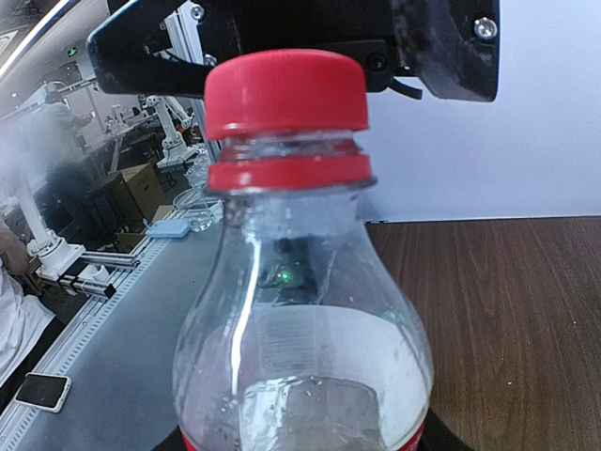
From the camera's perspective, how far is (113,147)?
3.07 meters

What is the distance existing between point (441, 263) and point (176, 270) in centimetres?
55.9

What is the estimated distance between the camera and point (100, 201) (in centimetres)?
222.5

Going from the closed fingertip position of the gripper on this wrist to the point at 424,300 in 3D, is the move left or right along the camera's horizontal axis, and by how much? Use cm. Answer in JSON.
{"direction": "right", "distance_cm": 18.7}

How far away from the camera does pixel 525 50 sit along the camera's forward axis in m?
0.42

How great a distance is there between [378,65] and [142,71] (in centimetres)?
8.1

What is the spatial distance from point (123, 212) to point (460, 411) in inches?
104.75

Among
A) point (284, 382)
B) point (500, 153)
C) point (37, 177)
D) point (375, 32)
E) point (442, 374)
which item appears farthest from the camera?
point (37, 177)

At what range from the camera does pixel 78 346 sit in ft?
1.72

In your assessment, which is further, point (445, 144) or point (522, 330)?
point (445, 144)

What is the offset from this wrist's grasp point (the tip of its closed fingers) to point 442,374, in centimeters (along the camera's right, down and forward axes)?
(17.7, 14.1, 26.2)

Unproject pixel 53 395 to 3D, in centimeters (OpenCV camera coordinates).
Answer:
(-47.2, 32.3, 40.7)

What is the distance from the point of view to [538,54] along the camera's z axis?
0.42m

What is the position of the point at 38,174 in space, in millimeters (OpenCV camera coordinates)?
(-2580, -475, 2301)

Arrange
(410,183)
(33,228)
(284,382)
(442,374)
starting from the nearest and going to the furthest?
(284,382)
(442,374)
(410,183)
(33,228)

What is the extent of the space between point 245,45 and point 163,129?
1.34 m

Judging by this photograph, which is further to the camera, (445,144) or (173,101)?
(173,101)

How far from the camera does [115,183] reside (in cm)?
218.3

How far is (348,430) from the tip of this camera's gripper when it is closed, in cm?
5.2

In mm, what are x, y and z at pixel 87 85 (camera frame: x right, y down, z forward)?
(-2450, -1550, 2784)

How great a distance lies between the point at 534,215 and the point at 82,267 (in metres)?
1.20

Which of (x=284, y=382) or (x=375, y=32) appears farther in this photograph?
(x=375, y=32)

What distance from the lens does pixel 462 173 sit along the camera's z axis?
59.6cm

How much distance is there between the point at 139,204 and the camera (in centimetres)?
240.4

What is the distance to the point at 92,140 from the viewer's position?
9.263 feet

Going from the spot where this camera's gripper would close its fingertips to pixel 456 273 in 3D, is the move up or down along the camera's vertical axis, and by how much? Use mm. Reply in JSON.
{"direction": "down", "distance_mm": 30}

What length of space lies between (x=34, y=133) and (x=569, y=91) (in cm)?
367.3
